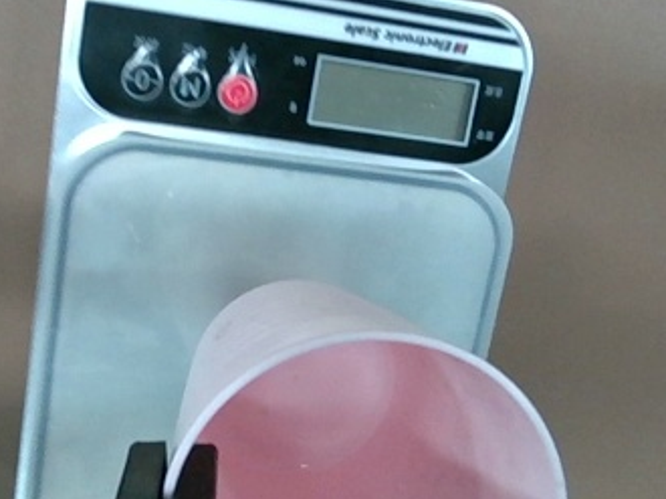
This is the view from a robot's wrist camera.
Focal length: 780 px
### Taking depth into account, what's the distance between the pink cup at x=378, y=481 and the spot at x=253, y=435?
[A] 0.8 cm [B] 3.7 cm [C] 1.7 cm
[B] 3.7 cm

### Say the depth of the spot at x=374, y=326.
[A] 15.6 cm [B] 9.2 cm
[A] 15.6 cm

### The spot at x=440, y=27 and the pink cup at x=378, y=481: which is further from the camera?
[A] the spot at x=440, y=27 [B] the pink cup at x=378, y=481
[A] the spot at x=440, y=27

